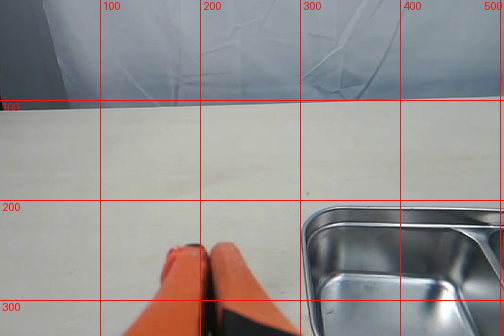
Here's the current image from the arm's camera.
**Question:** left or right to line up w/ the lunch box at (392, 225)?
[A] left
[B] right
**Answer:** B

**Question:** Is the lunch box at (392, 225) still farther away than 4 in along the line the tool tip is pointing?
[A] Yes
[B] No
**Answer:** A

